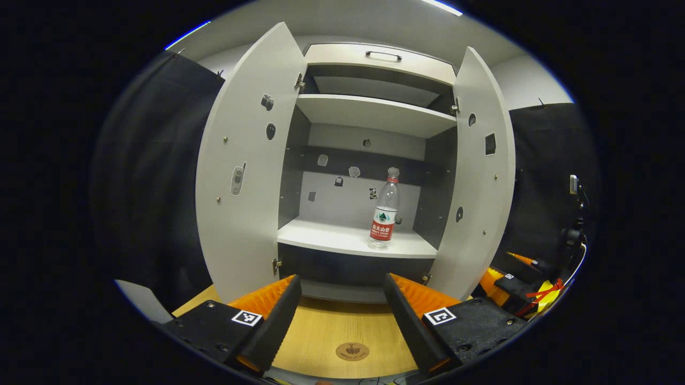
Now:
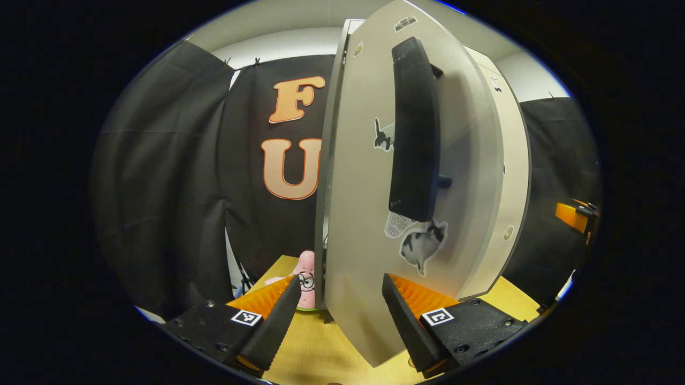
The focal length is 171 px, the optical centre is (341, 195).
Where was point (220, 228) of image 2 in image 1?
hidden
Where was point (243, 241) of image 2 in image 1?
hidden
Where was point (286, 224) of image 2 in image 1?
hidden
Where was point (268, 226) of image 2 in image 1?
hidden
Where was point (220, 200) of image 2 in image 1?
hidden
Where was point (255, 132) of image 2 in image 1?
hidden
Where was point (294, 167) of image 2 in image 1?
hidden
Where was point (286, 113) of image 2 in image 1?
hidden
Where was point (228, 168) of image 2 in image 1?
hidden
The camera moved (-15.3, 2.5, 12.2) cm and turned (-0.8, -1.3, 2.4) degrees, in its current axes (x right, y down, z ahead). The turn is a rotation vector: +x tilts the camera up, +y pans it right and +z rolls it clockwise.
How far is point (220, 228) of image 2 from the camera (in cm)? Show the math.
Match in image 1: hidden, so can't triangulate
Depth by eye ≈ 69.7 cm
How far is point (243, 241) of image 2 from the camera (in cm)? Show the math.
Match in image 1: hidden, so can't triangulate
Depth by eye ≈ 80.0 cm
